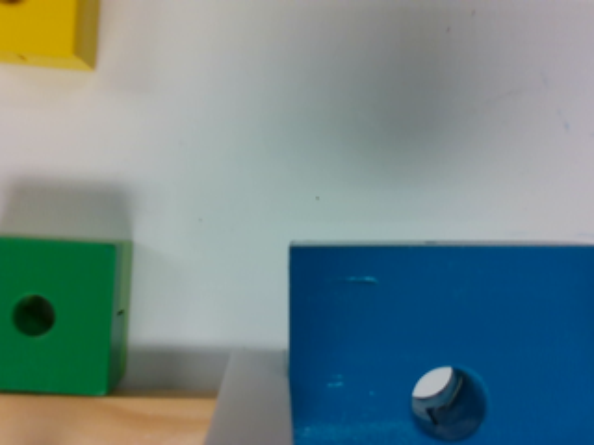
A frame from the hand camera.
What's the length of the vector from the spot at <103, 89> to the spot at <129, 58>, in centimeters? Estimated: 2 centimeters.
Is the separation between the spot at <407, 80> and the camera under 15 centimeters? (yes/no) no
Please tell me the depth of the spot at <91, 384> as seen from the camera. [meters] The camera is 0.23 meters from the spot at <91, 384>.
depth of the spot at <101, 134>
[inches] That's 10 inches.
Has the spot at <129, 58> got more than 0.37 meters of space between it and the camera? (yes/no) no
